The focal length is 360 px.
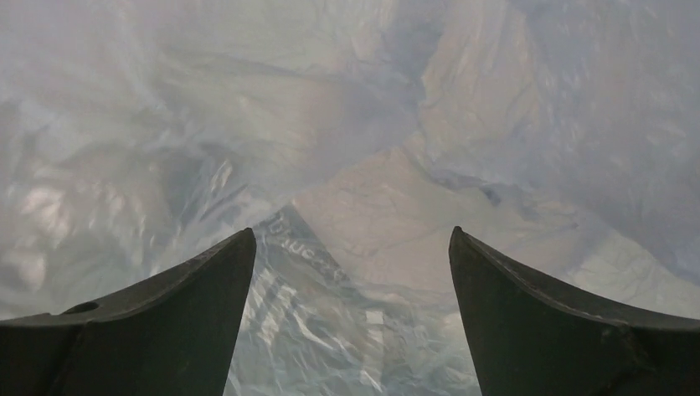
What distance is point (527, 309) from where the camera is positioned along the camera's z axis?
83 millimetres

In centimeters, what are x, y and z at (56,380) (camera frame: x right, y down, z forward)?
(-4.4, 2.8, 5.5)

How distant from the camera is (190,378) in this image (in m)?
0.091

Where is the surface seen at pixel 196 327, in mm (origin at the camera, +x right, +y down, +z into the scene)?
(-40, 34, 95)

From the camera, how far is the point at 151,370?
0.241 feet

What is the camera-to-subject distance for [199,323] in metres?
0.097

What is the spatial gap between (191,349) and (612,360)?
0.297 feet

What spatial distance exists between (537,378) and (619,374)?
0.025 m

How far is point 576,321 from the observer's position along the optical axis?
65mm

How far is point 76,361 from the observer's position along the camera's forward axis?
2.15 inches

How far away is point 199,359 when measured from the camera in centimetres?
9.7

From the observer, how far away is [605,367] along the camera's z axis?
5.8 centimetres

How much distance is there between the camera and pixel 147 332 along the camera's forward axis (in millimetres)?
72

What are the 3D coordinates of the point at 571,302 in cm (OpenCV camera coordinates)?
(4.9, 2.3, 7.9)

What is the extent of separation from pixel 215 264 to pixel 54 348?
0.059m
